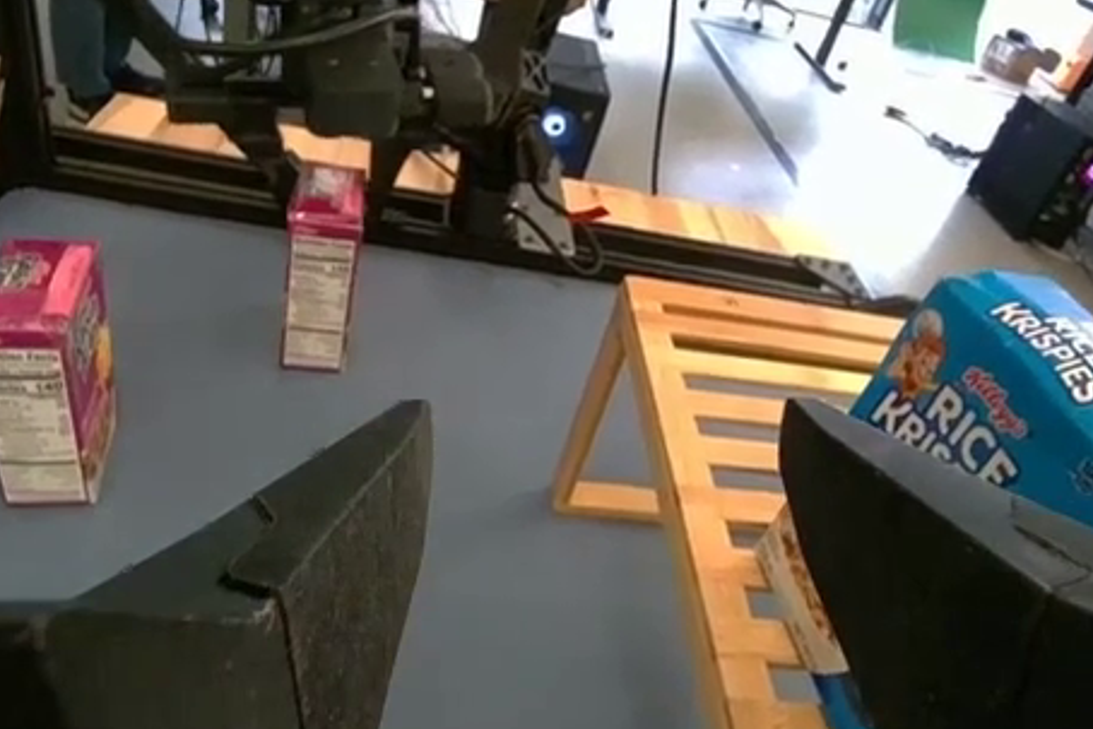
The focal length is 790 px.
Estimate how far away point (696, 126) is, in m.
3.403
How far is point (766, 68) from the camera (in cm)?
431.4
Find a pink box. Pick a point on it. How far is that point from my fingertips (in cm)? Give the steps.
Where the fingertips would meet: at (627, 439), depth ≈ 10.9 cm
Pink box: at (321, 268), depth ≈ 47.7 cm
Forward = object depth - fingertip depth = 47.7 - 10.9 = 36.8 cm
Right of the fingertips ≈ -15.0 cm
Down from the fingertips ≈ -4.1 cm
Total distance = √(forward² + right² + down²) = √(36.8² + (-15.0)² + (-4.1)²) = 40.0 cm
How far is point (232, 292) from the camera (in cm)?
57.0
